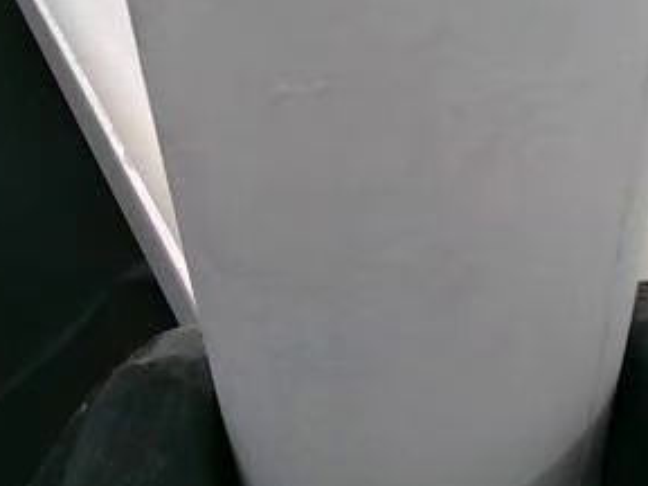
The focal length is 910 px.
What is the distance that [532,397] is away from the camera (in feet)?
0.22

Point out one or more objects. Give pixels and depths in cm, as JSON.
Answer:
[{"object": "leg", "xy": [406, 151], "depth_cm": 5.6}]

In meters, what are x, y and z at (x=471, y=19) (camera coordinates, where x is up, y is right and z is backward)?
(0.013, 0.009, -0.054)

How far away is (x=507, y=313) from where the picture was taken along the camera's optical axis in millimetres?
62

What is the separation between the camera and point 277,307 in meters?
0.06

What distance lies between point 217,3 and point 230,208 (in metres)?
0.01

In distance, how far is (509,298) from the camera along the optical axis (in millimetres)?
61

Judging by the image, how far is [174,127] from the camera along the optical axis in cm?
6.1

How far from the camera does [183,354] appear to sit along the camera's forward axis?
0.07 metres

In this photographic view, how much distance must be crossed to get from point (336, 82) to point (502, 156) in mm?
11

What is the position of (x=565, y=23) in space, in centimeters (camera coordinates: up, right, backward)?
(1.3, 1.5, -5.5)

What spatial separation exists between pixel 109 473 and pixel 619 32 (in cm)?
4.4

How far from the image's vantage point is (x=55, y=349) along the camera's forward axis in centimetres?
19.5

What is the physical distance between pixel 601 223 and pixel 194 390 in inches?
1.29

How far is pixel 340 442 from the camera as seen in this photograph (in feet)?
0.22
